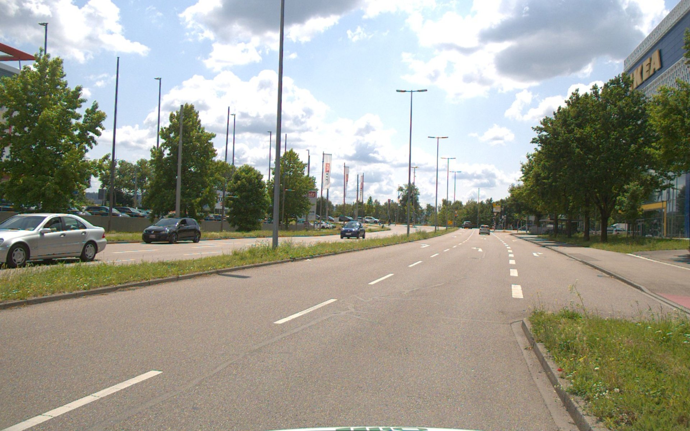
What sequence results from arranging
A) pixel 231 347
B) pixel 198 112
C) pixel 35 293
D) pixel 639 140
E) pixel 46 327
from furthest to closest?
pixel 639 140, pixel 198 112, pixel 35 293, pixel 46 327, pixel 231 347

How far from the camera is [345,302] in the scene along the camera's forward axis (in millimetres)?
10951

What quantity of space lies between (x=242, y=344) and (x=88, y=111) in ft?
110

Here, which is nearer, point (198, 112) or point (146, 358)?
point (146, 358)

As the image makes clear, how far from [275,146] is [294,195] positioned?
55.7m

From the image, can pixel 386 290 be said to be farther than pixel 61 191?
No

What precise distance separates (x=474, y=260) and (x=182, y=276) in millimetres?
14623

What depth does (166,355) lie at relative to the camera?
6.17 m

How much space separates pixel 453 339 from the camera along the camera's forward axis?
25.8 ft

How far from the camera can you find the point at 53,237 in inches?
640

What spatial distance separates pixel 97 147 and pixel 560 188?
5722 centimetres

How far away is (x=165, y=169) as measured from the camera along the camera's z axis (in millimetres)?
48287

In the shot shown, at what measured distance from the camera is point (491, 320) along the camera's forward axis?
388 inches

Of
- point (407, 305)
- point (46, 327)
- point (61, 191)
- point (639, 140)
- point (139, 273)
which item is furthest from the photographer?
point (639, 140)

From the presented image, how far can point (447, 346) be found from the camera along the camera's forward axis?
24.3ft

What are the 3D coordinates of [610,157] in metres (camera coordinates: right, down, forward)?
(22.66, -4.49, 50.56)

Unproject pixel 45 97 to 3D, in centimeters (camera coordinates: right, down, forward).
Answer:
(-1824, -651, 3464)

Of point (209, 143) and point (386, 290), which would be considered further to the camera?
point (209, 143)

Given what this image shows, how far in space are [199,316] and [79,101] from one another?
29.5m

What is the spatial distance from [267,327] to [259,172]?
55876 mm

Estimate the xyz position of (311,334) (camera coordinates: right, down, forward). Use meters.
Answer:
(-0.51, 1.52, 7.56)

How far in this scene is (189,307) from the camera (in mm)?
9408

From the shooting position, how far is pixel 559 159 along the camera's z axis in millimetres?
55295
